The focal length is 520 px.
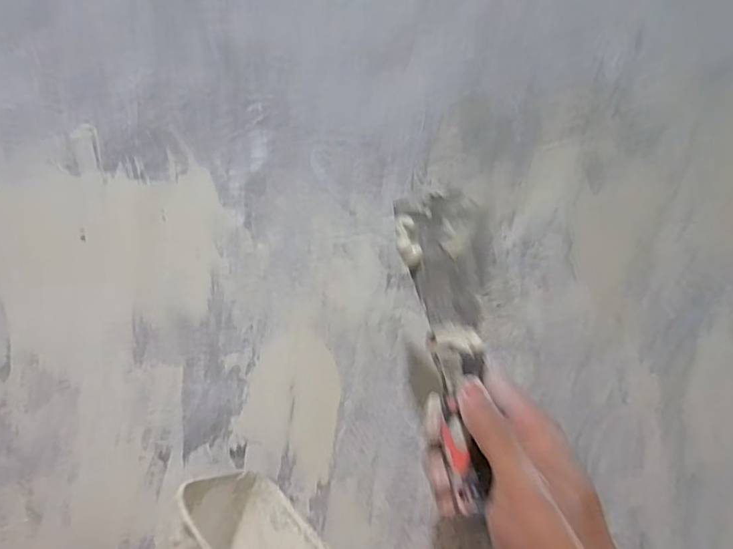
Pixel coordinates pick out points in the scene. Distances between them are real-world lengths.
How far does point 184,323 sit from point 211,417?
77 millimetres

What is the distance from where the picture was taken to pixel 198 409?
399mm

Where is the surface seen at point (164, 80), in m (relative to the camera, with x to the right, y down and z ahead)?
(-0.162, -0.155, 0.409)

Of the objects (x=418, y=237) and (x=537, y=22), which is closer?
(x=418, y=237)

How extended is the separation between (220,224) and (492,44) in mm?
277

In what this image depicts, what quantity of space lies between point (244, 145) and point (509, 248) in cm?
23.6

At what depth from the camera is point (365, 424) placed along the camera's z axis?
41.9cm

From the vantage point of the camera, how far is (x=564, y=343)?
1.461 feet

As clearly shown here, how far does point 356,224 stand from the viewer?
42.5cm

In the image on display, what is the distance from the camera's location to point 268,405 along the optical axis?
1.340ft

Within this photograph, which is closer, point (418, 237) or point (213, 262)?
point (418, 237)

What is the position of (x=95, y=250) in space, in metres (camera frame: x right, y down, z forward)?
(-0.210, -0.018, 0.393)

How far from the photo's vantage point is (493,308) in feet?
1.44

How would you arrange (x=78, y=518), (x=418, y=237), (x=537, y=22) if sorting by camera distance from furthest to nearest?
(x=537, y=22) → (x=78, y=518) → (x=418, y=237)

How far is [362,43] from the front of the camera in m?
0.43

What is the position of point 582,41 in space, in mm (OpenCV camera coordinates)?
(187, -203, 457)

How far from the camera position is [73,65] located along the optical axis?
398 millimetres

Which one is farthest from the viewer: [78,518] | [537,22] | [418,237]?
[537,22]

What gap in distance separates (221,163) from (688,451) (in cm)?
46.5

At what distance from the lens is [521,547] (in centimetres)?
24.8

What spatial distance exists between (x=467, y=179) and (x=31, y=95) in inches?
13.87

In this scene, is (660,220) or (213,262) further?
(660,220)

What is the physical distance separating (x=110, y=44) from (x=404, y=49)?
0.779 ft
